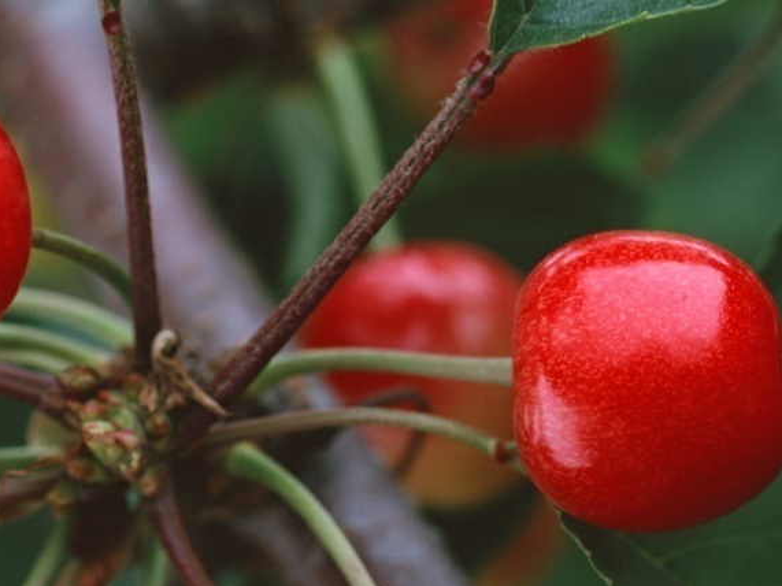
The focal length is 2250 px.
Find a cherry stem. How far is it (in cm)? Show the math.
Location: (348, 243)
Endpoints: (217, 400), (499, 62)
Size in pixels = √((499 - 217)² + (400 - 62)²) = 440 px
True size ≈ 3.0 cm
Depth = focal length × true size / size in pixels = 2250 × 3.0 / 440 = 15.3 cm
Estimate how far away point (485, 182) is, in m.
0.253
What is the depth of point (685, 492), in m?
0.150
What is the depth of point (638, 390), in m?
0.148
